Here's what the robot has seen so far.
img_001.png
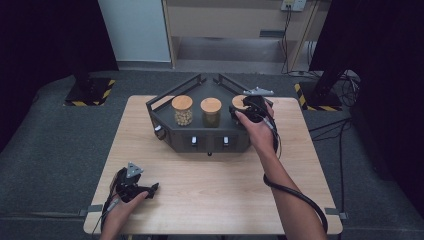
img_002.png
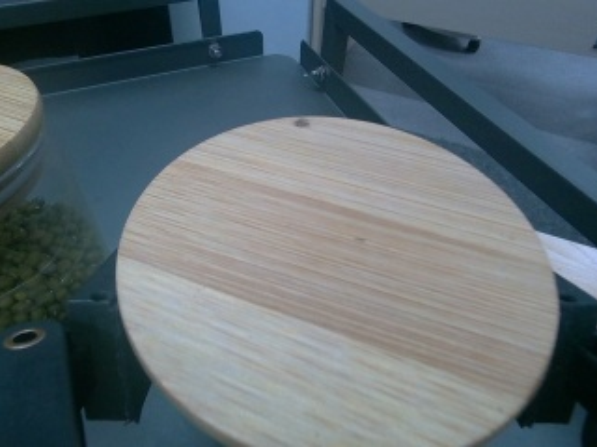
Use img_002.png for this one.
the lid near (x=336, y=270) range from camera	7 centimeters
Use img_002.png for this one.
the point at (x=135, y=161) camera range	22 centimeters
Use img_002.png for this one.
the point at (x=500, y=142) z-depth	16 centimeters
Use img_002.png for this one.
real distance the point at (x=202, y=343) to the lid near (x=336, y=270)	3 centimeters
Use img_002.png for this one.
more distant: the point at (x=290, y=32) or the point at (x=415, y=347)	The point at (x=290, y=32)
